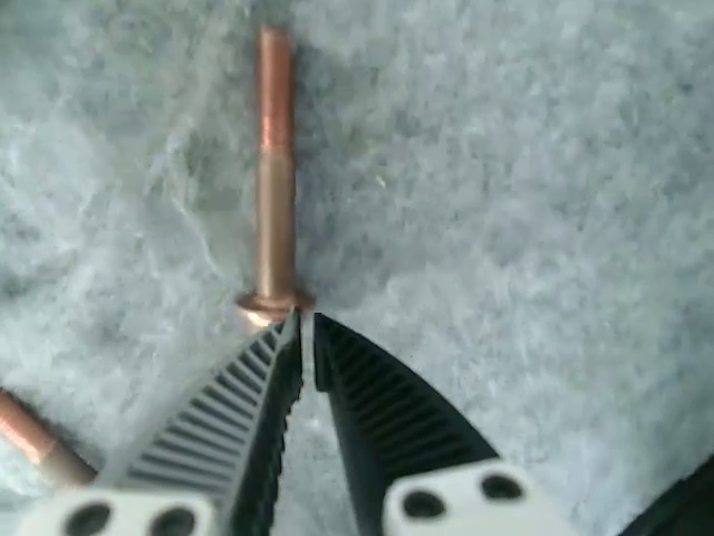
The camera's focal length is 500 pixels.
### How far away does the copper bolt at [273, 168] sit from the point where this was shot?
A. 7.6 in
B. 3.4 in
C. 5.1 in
C.

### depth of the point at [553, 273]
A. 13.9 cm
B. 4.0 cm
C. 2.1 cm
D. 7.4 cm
A.

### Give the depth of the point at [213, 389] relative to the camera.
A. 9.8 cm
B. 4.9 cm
A.

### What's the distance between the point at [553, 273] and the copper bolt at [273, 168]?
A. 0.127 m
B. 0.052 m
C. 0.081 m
C.

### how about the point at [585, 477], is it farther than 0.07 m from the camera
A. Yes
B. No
A.

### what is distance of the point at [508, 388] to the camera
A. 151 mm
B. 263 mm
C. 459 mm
A.

